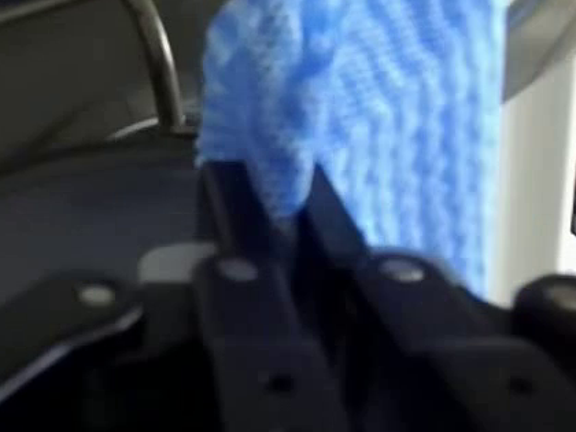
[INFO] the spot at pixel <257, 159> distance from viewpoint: 0.15 meters.
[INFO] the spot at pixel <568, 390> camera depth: 0.11 meters.
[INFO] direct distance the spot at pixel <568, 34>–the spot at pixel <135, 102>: 0.14 meters.
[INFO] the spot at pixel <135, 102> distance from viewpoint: 0.32 meters.
